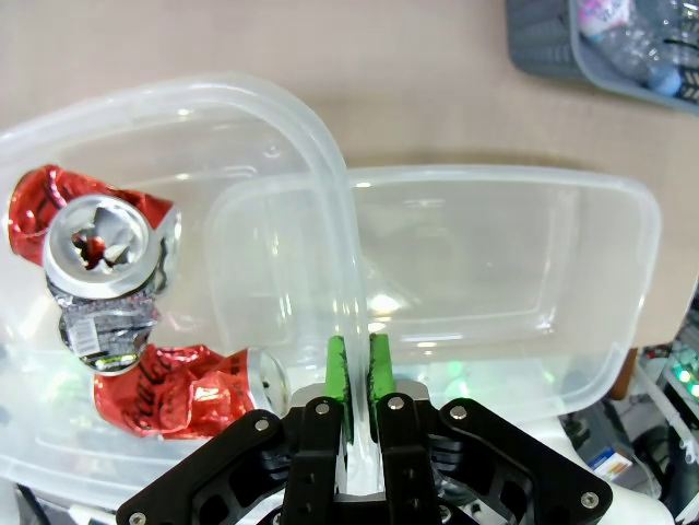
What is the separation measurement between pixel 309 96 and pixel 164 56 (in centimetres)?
13.1

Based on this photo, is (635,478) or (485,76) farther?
(635,478)

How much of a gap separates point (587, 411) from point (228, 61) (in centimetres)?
175.4

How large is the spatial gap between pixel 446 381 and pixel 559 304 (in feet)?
0.474

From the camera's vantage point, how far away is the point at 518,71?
276 millimetres

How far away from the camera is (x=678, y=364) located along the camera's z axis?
1.452m

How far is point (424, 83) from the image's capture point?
0.284 m

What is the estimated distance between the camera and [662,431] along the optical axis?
1687 millimetres

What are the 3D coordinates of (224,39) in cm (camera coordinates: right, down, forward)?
(-10.0, -18.3, 26.7)

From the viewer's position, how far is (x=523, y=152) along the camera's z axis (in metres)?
0.305

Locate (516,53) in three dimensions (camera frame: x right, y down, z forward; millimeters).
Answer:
(130, -171, 260)

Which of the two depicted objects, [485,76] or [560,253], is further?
[560,253]

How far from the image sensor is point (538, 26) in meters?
0.205

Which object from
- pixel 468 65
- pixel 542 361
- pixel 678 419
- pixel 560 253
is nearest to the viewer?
pixel 468 65

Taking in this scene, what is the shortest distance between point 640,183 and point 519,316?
0.616 feet

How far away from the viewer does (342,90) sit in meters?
0.287

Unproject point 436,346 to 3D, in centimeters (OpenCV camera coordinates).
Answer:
(8.7, 7.6, 38.8)

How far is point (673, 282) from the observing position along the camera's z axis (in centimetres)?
35.9

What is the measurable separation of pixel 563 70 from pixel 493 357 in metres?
0.291

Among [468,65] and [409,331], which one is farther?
[409,331]

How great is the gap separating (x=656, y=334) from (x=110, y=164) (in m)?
0.628

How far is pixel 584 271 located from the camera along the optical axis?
0.352 m

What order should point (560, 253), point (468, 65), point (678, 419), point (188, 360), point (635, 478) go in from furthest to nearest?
point (635, 478) → point (678, 419) → point (560, 253) → point (468, 65) → point (188, 360)
